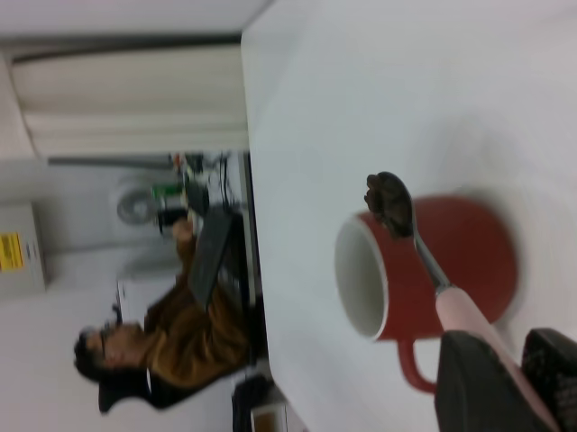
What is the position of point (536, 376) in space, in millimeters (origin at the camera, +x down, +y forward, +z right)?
(34, 120, 55)

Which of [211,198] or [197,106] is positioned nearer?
[197,106]

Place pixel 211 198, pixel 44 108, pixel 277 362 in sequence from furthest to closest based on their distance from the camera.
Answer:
pixel 211 198 → pixel 277 362 → pixel 44 108

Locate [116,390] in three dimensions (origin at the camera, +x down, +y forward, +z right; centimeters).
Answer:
(63.9, 208.1, -62.8)

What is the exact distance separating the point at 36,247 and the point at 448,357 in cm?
313.8

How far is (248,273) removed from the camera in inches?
54.87

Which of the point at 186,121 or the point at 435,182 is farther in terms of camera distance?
the point at 186,121

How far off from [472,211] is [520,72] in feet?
0.270

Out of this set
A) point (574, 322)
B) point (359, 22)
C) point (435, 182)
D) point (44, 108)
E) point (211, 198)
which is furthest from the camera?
point (211, 198)

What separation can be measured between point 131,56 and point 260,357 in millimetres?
1299

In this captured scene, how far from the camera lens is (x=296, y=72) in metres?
0.652

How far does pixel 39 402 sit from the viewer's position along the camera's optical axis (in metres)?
2.989

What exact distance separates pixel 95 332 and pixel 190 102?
5.476 ft

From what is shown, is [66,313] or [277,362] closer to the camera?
[277,362]

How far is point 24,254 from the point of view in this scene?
2.939 meters

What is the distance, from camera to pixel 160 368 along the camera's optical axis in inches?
76.99

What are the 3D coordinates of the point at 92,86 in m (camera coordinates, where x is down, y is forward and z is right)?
(-0.203, 0.832, -0.288)

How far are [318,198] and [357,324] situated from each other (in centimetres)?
30.0

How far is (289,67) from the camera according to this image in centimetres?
67.1

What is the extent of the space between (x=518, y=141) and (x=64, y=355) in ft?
10.183

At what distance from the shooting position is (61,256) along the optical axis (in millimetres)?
2986

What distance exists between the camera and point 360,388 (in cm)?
58.6

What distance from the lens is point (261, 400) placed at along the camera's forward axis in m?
2.589
